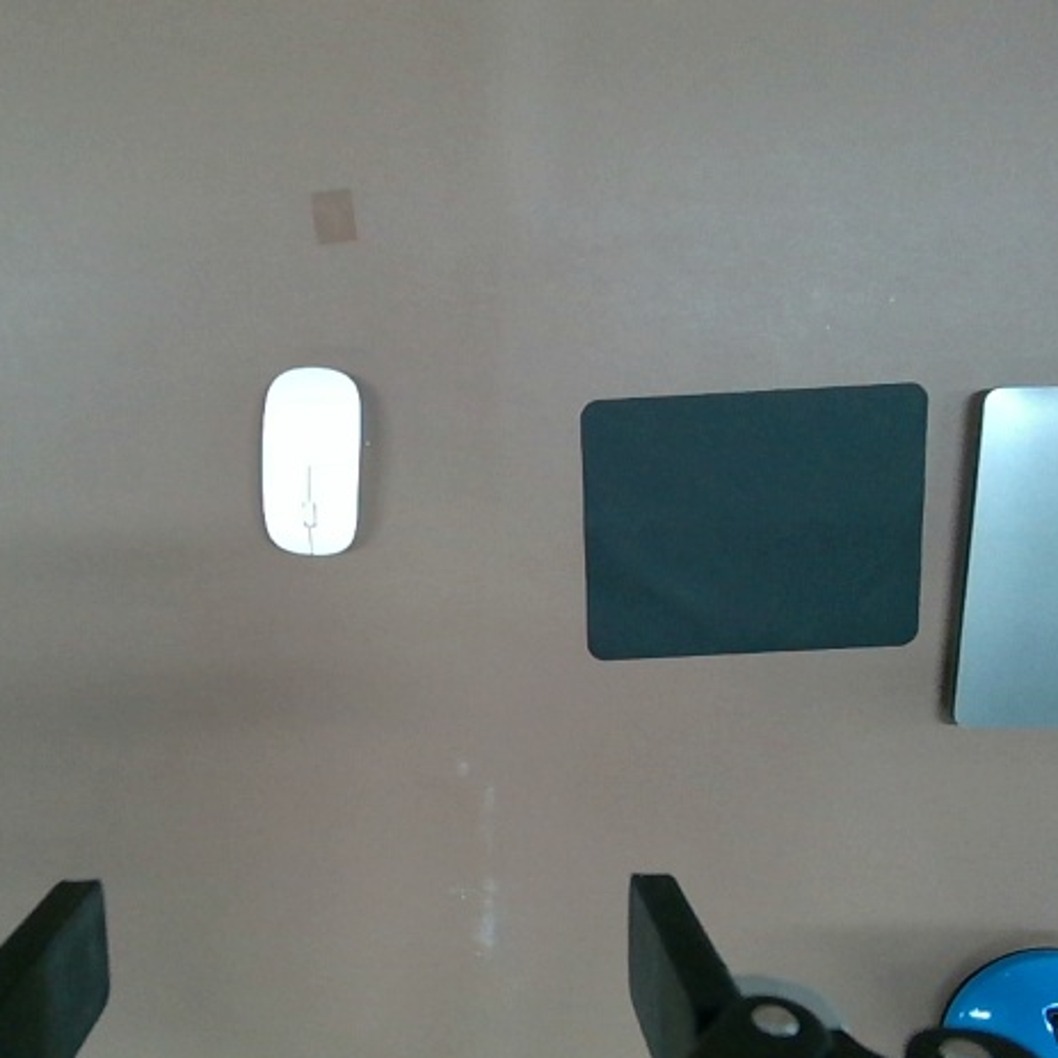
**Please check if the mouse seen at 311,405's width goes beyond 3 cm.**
yes

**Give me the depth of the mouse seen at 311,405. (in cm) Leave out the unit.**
52.8

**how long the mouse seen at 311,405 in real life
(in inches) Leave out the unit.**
4.4

